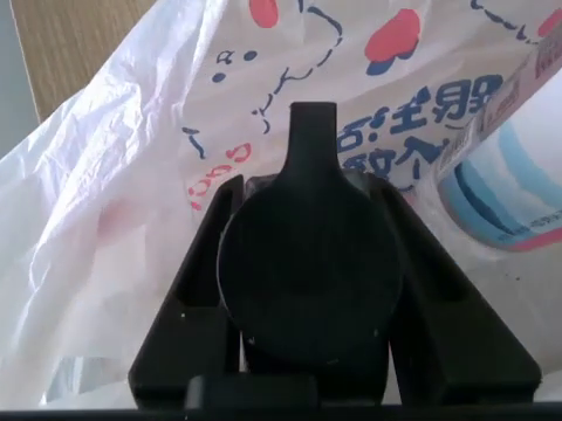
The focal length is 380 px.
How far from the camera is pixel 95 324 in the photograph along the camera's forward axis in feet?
0.443

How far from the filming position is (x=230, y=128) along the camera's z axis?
0.142 meters

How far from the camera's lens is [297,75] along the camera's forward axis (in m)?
0.140

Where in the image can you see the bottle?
(553, 152)

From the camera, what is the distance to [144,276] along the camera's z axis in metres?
0.143

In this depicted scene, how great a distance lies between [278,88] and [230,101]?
19 millimetres

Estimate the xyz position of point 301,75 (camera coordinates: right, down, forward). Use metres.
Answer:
(0.007, -0.050, 0.140)

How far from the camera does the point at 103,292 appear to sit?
0.448ft

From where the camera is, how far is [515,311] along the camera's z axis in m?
0.191

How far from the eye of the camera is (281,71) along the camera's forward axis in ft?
0.448

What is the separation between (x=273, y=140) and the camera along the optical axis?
151 mm

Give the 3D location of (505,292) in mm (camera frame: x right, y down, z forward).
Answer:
(113, 42, 194)
